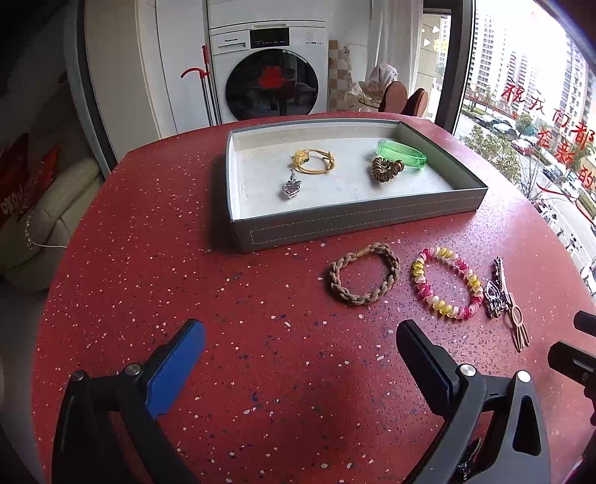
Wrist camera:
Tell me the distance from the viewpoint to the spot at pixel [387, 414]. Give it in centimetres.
10.7 centimetres
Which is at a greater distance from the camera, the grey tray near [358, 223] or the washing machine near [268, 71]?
The washing machine
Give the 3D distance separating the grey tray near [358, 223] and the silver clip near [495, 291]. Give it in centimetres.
14.5 centimetres
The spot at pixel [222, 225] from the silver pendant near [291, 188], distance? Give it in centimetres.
7.8 centimetres
